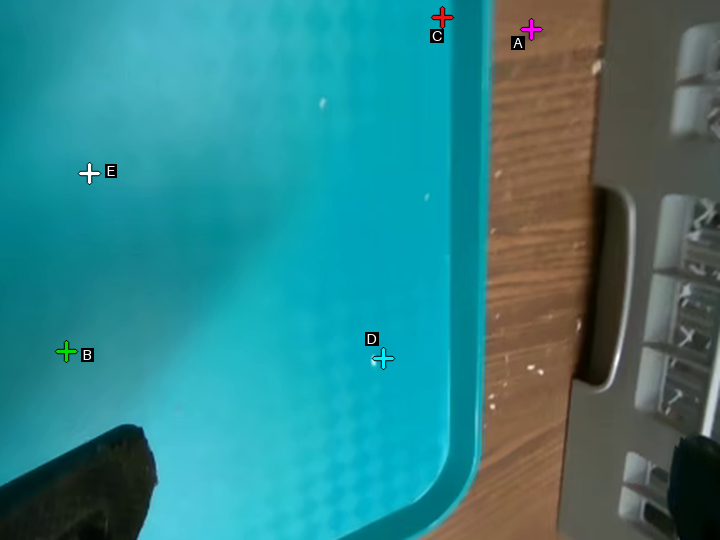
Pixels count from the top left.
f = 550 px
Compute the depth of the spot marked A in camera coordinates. about 30 centimeters
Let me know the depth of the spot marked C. about 27 centimeters
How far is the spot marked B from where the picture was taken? about 24 centimeters
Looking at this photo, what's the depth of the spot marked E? about 22 centimeters
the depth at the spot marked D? about 31 centimeters
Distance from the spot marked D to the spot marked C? about 19 centimeters
